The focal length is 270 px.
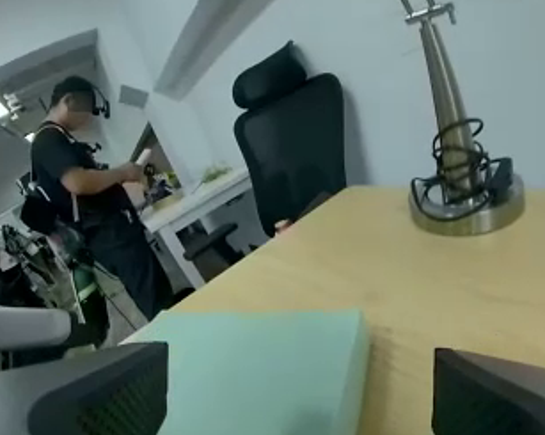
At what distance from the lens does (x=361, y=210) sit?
1.386 ft

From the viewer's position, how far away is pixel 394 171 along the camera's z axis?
0.818 meters

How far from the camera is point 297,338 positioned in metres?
0.179

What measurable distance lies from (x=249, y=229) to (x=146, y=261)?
99.6 centimetres

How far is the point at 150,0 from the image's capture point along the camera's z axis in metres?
1.147

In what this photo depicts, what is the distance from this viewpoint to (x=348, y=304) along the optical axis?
243mm

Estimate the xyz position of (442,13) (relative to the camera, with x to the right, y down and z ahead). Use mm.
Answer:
(173, -216, 208)

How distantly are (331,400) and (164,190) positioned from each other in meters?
1.356

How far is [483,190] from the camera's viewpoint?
0.259 metres

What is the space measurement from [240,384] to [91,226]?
1134mm

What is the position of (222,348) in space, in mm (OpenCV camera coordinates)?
(-40, 103, 198)

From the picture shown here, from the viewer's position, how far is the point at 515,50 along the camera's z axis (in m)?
0.386

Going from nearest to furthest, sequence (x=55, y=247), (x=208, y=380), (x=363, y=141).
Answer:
(x=208, y=380)
(x=363, y=141)
(x=55, y=247)

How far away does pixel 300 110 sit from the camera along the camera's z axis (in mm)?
867

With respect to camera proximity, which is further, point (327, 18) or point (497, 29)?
point (327, 18)

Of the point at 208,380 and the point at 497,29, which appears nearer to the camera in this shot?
the point at 208,380

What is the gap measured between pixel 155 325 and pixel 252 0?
1118 millimetres

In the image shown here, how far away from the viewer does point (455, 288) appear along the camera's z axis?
0.649ft

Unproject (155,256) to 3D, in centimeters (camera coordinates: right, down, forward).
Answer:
(-55.5, 18.3, 121.8)

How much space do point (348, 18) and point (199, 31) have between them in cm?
81.0

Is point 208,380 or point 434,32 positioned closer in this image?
point 208,380

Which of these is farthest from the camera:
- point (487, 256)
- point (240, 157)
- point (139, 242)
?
point (240, 157)

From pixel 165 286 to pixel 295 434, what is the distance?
1241 mm
